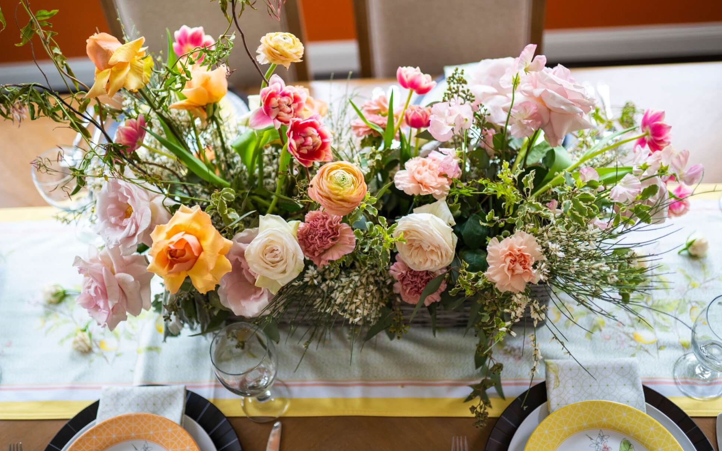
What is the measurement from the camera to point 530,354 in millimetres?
922

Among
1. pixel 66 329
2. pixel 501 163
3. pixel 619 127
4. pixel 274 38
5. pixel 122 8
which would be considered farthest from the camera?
pixel 122 8

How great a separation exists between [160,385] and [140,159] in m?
0.38

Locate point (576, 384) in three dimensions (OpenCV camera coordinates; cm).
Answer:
(34, 25, 83)

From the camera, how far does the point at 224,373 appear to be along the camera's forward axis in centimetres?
77

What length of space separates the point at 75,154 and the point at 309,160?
2.53 ft

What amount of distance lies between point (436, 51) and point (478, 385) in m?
1.03

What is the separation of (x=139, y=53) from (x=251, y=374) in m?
0.48

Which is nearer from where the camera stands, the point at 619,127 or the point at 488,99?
the point at 488,99

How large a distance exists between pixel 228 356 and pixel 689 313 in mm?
816

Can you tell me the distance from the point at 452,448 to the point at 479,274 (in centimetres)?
29

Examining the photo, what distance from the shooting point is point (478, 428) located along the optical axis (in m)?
0.84

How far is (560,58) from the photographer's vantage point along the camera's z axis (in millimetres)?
2735

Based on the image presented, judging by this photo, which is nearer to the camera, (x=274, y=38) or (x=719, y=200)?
(x=274, y=38)

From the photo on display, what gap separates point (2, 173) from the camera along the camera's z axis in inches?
51.9

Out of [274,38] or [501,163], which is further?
[501,163]

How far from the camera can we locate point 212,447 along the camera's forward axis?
2.71 feet

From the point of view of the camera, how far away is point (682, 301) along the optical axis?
0.98 metres

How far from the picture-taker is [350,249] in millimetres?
693

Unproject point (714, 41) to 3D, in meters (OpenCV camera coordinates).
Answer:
(1.72, -0.89, 2.57)

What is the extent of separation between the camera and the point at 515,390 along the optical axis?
878 mm

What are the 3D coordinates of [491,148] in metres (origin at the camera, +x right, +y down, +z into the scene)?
(0.21, -0.13, 0.86)

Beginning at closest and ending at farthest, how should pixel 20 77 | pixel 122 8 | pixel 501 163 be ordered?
1. pixel 501 163
2. pixel 122 8
3. pixel 20 77
